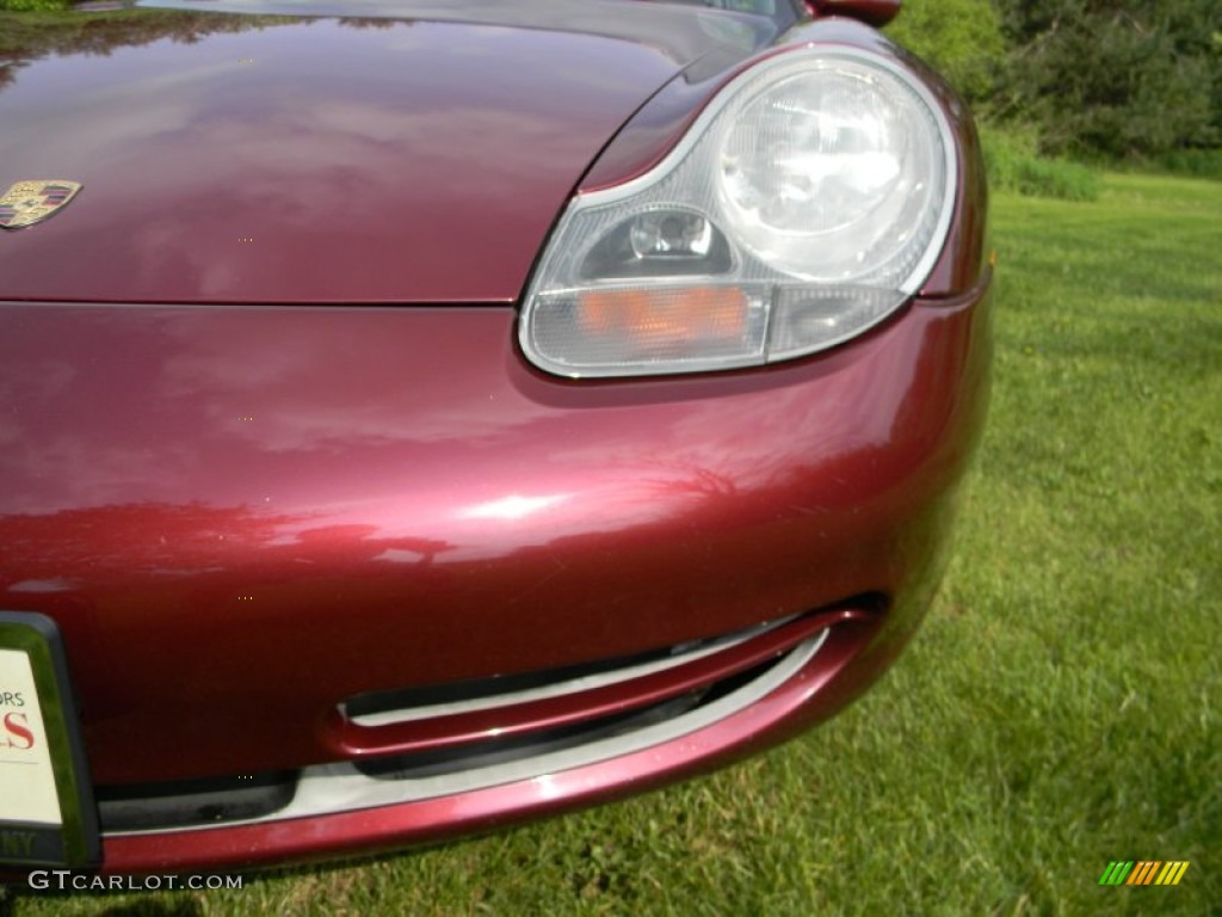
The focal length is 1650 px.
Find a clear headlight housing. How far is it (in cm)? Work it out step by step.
Position in the image: (754, 226)
Endpoints: (526, 355), (945, 119)
Apparent span = sqrt((945 - 526)^2 + (355 - 119)^2) = 481 px
Physical span ≈ 40.7 cm
Distance from the camera = focal length * physical span / apparent span = 1650 * 40.7 / 481 = 139.6 cm
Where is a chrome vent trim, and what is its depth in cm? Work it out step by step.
Position in the image: (537, 769)
Endpoints: (111, 832), (820, 647)
Apparent span = sqrt((820 - 111)^2 + (832 - 647)^2) = 733 px
Physical span ≈ 59.9 cm
Distance from the camera = focal length * physical span / apparent span = 1650 * 59.9 / 733 = 134.8 cm
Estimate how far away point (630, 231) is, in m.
1.390
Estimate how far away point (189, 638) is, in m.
1.197
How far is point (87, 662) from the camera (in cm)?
119.5
